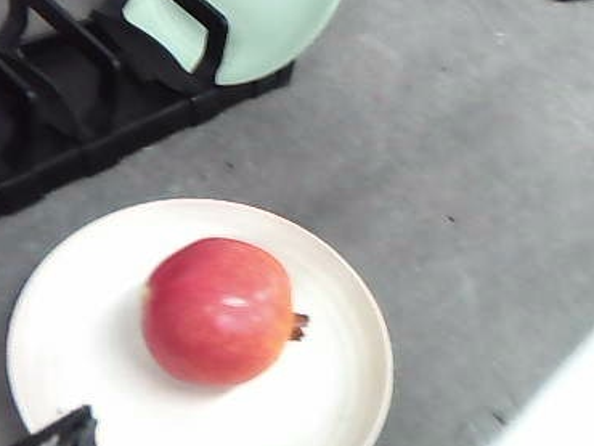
Point (487, 239) has a depth from the camera of 53.5 centimetres.
A straight line from point (496, 425) to point (451, 222) would be 16.4 centimetres long.
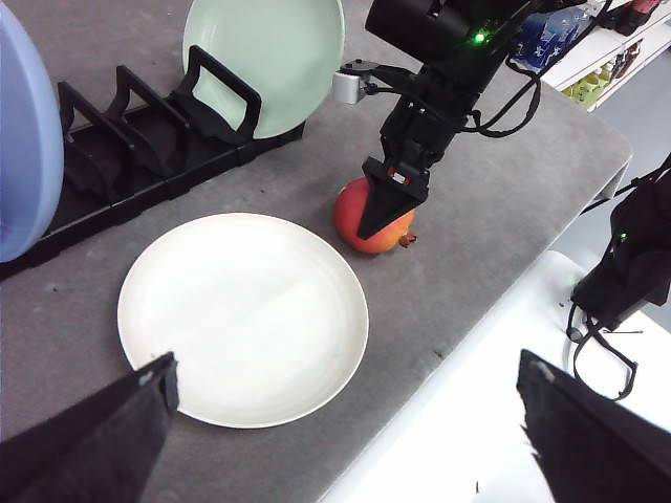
Point (5, 208) has a depth from the camera of 37.0 centimetres.
A straight line from point (138, 199) to point (352, 202) would be 20.0 centimetres long.
